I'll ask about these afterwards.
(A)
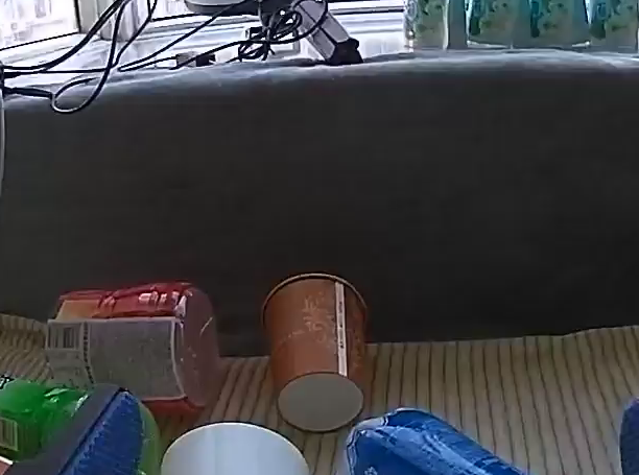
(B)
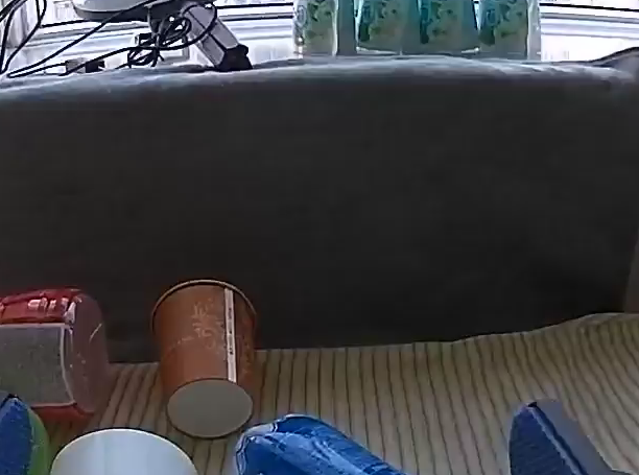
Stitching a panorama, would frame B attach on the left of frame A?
No.
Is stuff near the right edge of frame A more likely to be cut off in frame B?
No.
